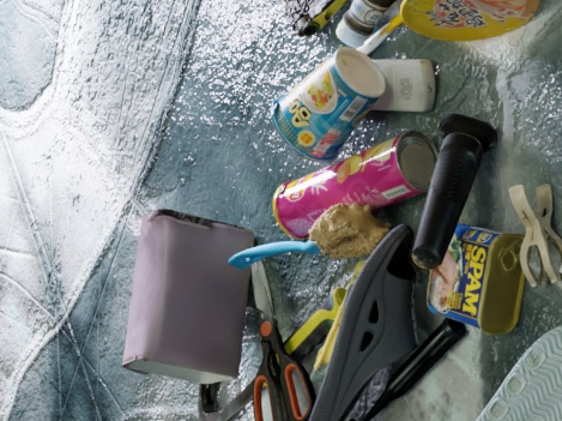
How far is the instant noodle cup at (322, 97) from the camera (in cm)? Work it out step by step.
Opposite edges: (371, 58), (293, 146)
Real span across the view ~ 13.2 cm
Apparent span = sqrt((371 - 293)**2 + (146 - 58)**2) = 118 px
Focal length ~ 1100 px
Distance = focal length * real span / apparent span = 1100 * 13.2 / 118 = 123.1 cm
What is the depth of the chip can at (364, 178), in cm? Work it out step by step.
Opposite edges: (275, 221), (437, 152)
Real span across the view ~ 19.8 cm
Apparent span = sqrt((437 - 275)**2 + (221 - 152)**2) = 176 px
Distance = focal length * real span / apparent span = 1100 * 19.8 / 176 = 123.8 cm
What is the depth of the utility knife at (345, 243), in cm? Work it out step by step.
Opposite edges: (385, 221), (314, 373)
Real span across the view ~ 19.1 cm
Apparent span = sqrt((385 - 314)**2 + (373 - 221)**2) = 168 px
Distance = focal length * real span / apparent span = 1100 * 19.1 / 168 = 125.1 cm
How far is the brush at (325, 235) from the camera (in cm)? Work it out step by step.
Opposite edges: (231, 255), (379, 243)
Real span across the view ~ 17.2 cm
Apparent span = sqrt((379 - 231)**2 + (255 - 243)**2) = 148 px
Distance = focal length * real span / apparent span = 1100 * 17.2 / 148 = 127.8 cm
